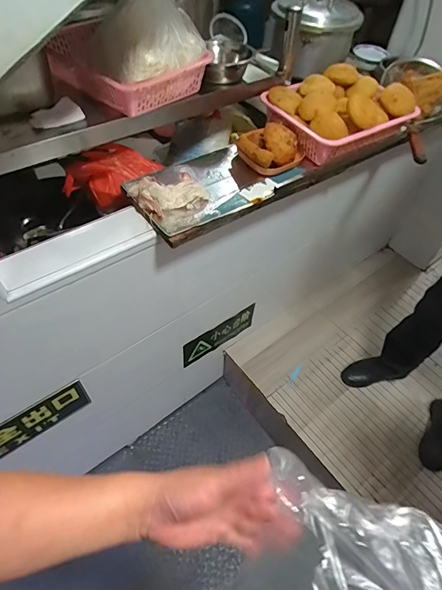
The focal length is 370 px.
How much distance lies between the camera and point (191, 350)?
3.840 feet

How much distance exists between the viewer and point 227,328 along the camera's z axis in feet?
3.98

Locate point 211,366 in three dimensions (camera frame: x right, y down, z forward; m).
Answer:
(-0.035, 0.253, 1.326)

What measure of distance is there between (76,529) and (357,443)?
102.3cm

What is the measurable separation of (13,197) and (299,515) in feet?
3.50

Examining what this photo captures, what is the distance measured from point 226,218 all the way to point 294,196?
30.3 centimetres

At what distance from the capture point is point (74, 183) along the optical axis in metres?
0.86

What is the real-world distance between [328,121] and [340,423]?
2.891ft

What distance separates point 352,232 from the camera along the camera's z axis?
4.547ft

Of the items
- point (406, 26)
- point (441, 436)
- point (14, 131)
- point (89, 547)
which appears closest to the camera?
point (89, 547)

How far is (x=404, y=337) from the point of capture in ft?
3.58

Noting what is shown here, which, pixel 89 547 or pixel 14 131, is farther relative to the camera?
pixel 14 131

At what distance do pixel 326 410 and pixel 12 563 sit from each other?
103.9 cm

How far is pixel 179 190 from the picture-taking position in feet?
2.41

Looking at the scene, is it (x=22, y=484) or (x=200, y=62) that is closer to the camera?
(x=22, y=484)

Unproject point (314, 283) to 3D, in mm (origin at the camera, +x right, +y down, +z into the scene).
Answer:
(377, -47, 1498)

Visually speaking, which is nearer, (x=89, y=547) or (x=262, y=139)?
(x=89, y=547)

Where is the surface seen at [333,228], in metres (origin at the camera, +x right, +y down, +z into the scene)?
(0.385, -0.228, 1.271)

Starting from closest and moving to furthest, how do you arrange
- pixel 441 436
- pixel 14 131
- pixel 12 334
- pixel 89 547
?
1. pixel 89 547
2. pixel 12 334
3. pixel 14 131
4. pixel 441 436

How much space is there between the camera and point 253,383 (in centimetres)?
127.7

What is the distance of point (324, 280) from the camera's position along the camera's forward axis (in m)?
1.52

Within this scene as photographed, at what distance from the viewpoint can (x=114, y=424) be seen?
1.19 meters

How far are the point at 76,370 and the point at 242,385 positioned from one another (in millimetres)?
738
